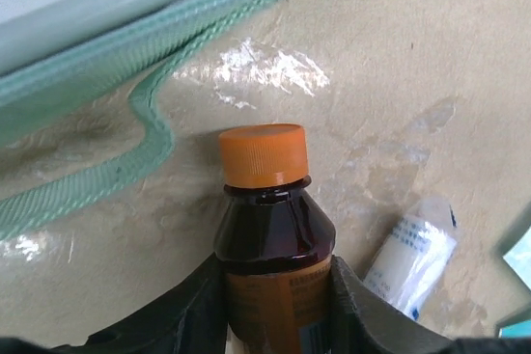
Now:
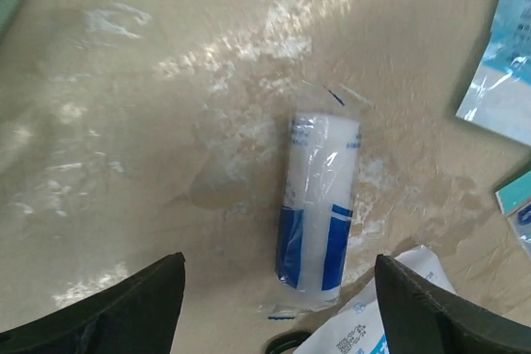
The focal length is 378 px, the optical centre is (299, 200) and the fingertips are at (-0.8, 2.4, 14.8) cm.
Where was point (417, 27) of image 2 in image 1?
[500, 177]
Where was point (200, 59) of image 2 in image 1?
[347, 134]
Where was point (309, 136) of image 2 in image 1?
[425, 244]
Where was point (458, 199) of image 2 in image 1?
[471, 324]
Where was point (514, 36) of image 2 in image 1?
out of view
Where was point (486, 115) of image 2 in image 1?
[523, 265]
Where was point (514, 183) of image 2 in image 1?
[514, 326]
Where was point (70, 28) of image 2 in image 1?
[262, 62]
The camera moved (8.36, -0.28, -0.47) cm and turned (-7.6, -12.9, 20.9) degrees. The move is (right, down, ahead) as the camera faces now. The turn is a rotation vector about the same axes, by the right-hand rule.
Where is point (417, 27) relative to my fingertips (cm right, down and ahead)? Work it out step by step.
Same point in image 1: (500, 177)
Lens distortion: small
Corrected for the turn = (500, 177) rotated by (7.6, 12.9, -20.9) degrees = (596, 16)
Disparity in x = 596 − 417 = 179 px
Pixels from centre = 596 − 299 = 297 px
Depth = (focal length × move right − pixels from centre × move ahead) / disparity = (378 × 8.36 − 297 × (-0.47)) / 179 = (3160.08 − (-139.59)) / 179 = 3299.67 / 179 = 18.4 cm
Right of the camera = (x − centre x) × depth / focal length = (417 − 299) × 18.4 / 378 = 5.7 cm
Down from the camera = (y − centre y) × depth / focal length = (27 − 200) × 18.4 / 378 = -8.4 cm
From the fingertips = (right, down, depth) − fingertips = (5.7, -8.4, 18.4) − (-0.8, 2.4, 14.8) = (6.5, -10.8, 3.6) cm
Is that point where the fingertips would close? no
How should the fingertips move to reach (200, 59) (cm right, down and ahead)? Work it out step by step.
Same point in image 1: (347, 134)
Lens distortion: small
Corrected for the turn = (347, 134) rotated by (7.6, 12.9, -20.9) degrees = (400, 47)
Disparity in x = 400 − 200 = 200 px
Pixels from centre = 400 − 299 = 101 px
Depth = (focal length × move right − pixels from centre × move ahead) / disparity = (378 × 8.36 − 101 × (-0.47)) / 200 = (3160.08 − (-47.47)) / 200 = 3207.55 / 200 = 16.0 cm
Right of the camera = (x − centre x) × depth / focal length = (200 − 299) × 16.0 / 378 = -4.2 cm
Down from the camera = (y − centre y) × depth / focal length = (59 − 200) × 16.0 / 378 = -6.0 cm
From the fingertips = (right, down, depth) − fingertips = (-4.2, -6.0, 16.0) − (-0.8, 2.4, 14.8) = (-3.4, -8.4, 1.2) cm
Is that point where the fingertips would close? no
